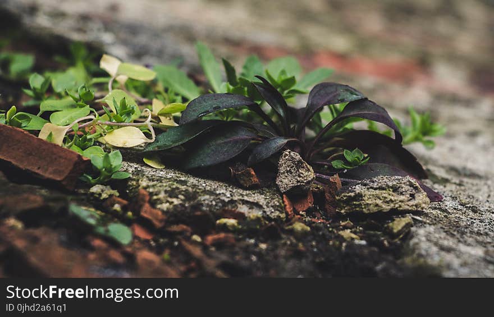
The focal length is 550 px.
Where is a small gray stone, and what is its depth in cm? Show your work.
Location: (382, 195)
Endpoints: (336, 198), (426, 194)
Apparent size = √((426 - 336)² + (198 - 194)²) = 90 px
Real size ≈ 5.2 cm
Distance from the camera = focal length · real size / apparent size = 550 · 5.2 / 90 = 31.8 cm
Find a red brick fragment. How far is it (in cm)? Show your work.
Location: (220, 239)
Endpoints: (204, 239), (234, 238)
Apparent size = √((234 - 204)² + (239 - 238)²) = 30 px
Real size ≈ 1.6 cm
Distance from the camera = focal length · real size / apparent size = 550 · 1.6 / 30 = 29.3 cm
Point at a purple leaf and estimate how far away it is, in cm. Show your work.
Location: (386, 171)
Endpoints: (340, 173), (441, 195)
Apparent size = √((441 - 340)² + (195 - 173)²) = 103 px
Real size ≈ 6.4 cm
Distance from the camera = focal length · real size / apparent size = 550 · 6.4 / 103 = 34.2 cm
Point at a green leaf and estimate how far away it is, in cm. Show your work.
Location: (180, 134)
Endpoints: (143, 150), (223, 121)
Apparent size = √((223 - 143)² + (150 - 121)²) = 85 px
Real size ≈ 5.0 cm
Distance from the camera = focal length · real size / apparent size = 550 · 5.0 / 85 = 32.4 cm
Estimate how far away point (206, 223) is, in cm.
29.1
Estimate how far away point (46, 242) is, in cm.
26.0
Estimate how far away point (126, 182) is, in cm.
31.0
